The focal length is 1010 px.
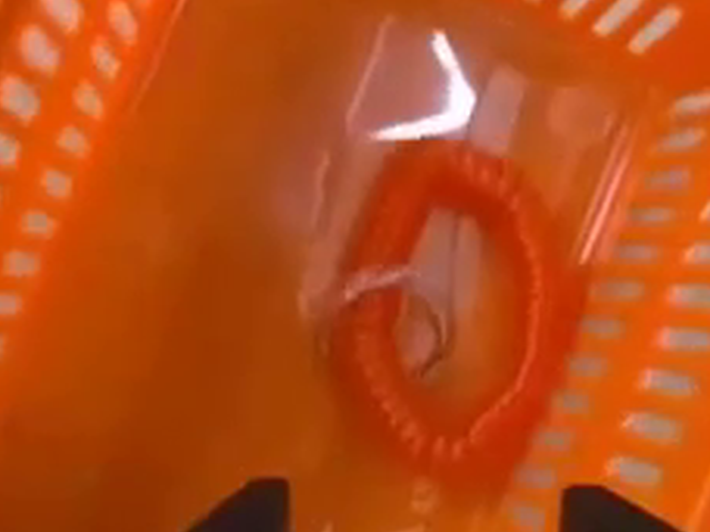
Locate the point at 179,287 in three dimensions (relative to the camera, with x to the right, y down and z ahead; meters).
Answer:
(-0.030, 0.004, 0.171)

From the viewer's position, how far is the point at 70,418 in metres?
0.167

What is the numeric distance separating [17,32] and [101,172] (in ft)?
0.152

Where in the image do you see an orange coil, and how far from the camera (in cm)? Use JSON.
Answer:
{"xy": [446, 325], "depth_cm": 17.7}

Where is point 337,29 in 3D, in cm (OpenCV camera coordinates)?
(-0.3, -4.0, 17.7)

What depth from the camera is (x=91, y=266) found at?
0.169 metres

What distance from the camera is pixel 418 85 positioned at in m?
0.179

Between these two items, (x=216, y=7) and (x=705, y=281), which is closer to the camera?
(x=705, y=281)

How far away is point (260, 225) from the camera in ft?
0.570

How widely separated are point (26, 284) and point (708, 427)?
0.341ft

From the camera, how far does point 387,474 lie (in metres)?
0.175

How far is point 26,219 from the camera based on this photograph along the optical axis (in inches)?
5.96

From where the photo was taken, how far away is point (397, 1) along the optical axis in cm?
17.8

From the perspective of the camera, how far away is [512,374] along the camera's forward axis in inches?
6.93

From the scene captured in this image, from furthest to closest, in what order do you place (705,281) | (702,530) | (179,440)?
1. (179,440)
2. (705,281)
3. (702,530)

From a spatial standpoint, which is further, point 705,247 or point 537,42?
point 537,42

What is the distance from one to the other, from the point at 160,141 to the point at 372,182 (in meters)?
0.037

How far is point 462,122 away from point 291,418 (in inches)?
2.34
